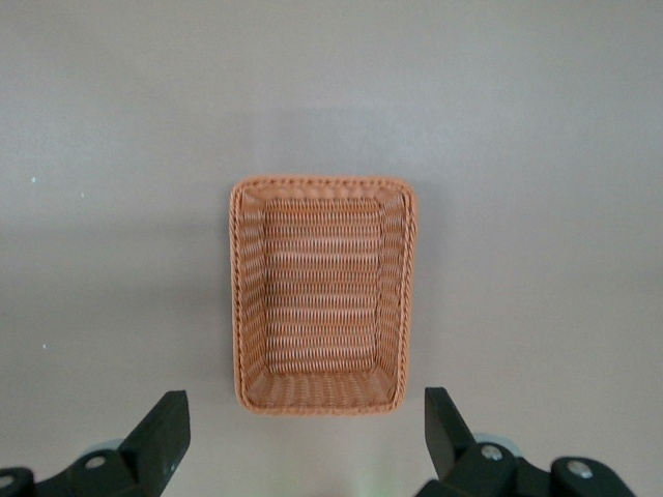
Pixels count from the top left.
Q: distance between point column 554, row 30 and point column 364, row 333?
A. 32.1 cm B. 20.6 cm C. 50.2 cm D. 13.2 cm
C. 50.2 cm
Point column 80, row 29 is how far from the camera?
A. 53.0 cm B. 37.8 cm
A. 53.0 cm
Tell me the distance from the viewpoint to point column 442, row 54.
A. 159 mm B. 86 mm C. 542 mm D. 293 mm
C. 542 mm
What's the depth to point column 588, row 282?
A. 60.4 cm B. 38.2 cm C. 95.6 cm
A. 60.4 cm
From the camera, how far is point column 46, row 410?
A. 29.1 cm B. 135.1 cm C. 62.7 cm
C. 62.7 cm
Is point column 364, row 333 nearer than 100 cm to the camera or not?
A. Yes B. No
A. Yes
